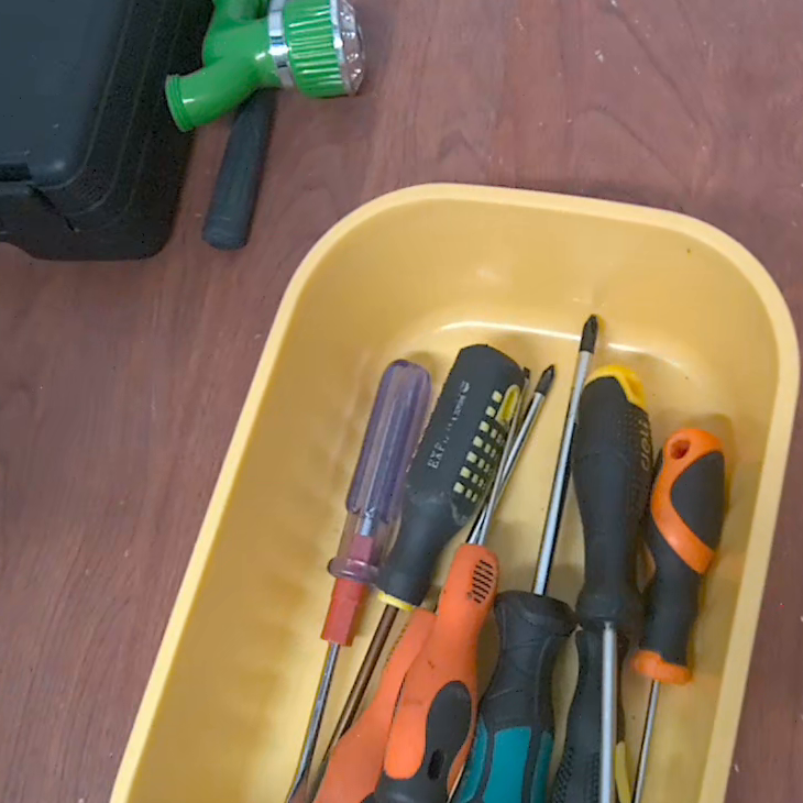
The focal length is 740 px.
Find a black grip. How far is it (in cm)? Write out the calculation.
Pixel: (615, 460)
Edge pixels: (611, 376), (611, 625)
Span in pixels = 625 - 376 = 249 px
True span ~ 8.0 cm
Distance from the camera = focal length * true span / span in pixels = 740 * 8.0 / 249 = 23.8 cm
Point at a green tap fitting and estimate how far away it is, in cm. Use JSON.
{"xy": [299, 43], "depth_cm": 32.2}
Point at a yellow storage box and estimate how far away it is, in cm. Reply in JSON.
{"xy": [446, 267], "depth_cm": 27.5}
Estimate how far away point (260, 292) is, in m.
0.332
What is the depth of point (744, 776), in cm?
24.3
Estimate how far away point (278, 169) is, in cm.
34.7
